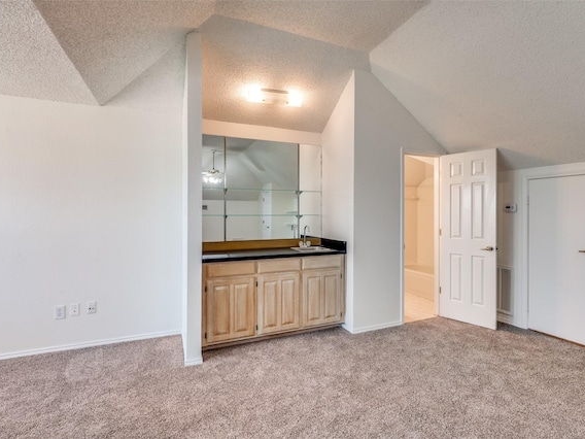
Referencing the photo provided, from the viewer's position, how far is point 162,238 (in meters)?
3.20

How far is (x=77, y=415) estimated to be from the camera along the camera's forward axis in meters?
1.89

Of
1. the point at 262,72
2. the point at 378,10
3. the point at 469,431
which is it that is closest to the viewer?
the point at 469,431

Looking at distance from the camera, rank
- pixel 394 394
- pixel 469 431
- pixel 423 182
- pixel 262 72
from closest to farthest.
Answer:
pixel 469 431 < pixel 394 394 < pixel 262 72 < pixel 423 182

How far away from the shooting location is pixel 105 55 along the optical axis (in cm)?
228

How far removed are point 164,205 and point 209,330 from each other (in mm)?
1371

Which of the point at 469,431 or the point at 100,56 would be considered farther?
the point at 100,56

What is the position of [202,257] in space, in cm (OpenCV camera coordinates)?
(-80, 33, 268)

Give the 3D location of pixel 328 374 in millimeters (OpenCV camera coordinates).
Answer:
(280, 1214, 2350)

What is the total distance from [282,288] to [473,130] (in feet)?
8.75

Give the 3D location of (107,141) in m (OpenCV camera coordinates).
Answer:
(-1.81, -0.76, 2.99)

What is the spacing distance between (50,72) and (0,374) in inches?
93.1

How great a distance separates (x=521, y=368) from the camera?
241 centimetres

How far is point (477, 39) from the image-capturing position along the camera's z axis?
7.91ft

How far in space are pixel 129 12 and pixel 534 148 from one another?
373 cm

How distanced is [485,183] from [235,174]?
111 inches

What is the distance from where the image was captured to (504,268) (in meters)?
3.50

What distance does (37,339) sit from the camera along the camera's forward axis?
2765 millimetres

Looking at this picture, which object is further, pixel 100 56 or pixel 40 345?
pixel 40 345

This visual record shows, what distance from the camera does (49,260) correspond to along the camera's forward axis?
9.17 ft

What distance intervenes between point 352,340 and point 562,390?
1.60m

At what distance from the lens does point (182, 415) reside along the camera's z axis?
1.89 meters

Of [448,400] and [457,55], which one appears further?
[457,55]
